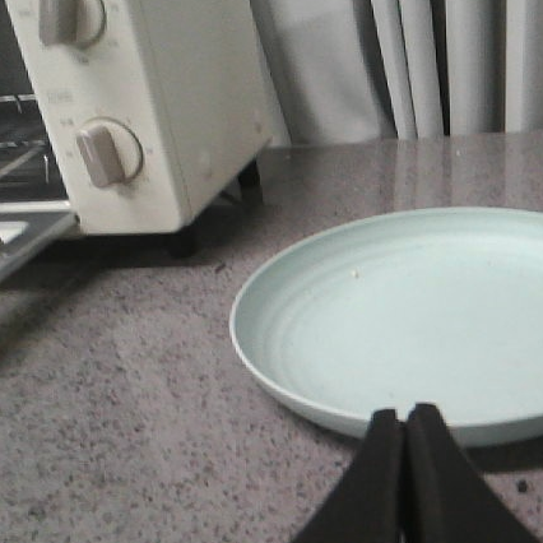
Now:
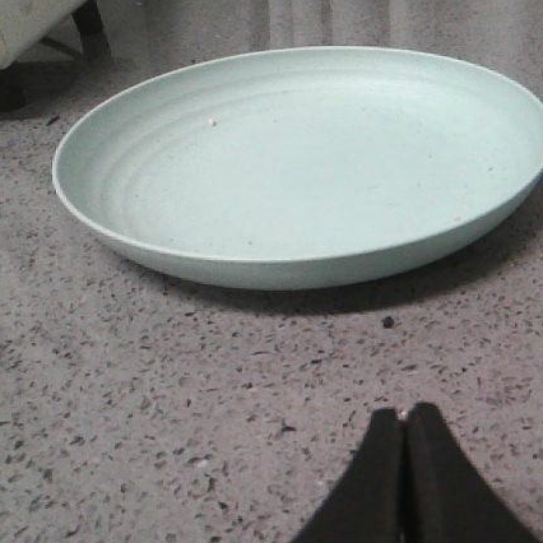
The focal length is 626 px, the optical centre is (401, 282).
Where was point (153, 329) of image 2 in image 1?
[308, 476]
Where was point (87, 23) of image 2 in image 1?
[247, 178]
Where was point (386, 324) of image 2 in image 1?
[520, 488]
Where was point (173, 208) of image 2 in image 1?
[323, 357]
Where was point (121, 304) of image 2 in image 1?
[280, 449]
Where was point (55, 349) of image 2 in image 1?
[224, 491]
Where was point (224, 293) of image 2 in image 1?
hidden
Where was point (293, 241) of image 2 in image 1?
[429, 395]
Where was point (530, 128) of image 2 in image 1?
out of view
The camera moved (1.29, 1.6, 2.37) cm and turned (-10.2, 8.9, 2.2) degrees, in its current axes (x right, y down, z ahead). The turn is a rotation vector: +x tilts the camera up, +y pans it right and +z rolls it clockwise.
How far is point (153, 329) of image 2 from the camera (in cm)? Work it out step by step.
Same point in image 1: (308, 476)
Lens distortion: small
With the camera's turn undone = (308, 476) rotated by (10.2, -8.9, -2.2) degrees = (216, 369)
Disparity in x = 216 - 153 = 63 px
Pixels from centre = 216 - 401 = -185 px
Depth = (focal length × move right - pixels from centre × move ahead) / disparity = (626 × 1.29 - (-185) × 2.37) / 63 = (807.54 - (-438.45)) / 63 = 1245.99 / 63 = 19.8 cm
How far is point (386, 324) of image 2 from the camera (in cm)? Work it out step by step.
Same point in image 1: (520, 488)
Lens distortion: small
With the camera's turn undone = (520, 488) rotated by (10.2, -8.9, -2.2) degrees = (424, 365)
Disparity in y = 365 - 324 = 41 px
Pixels from centre = 365 - 282 = 83 px
Depth = (focal length × move down - pixels from centre × move ahead) / disparity = (626 × 1.6 - 83 × 2.37) / 41 = (1001.6 - 196.71) / 41 = 804.89 / 41 = 19.6 cm
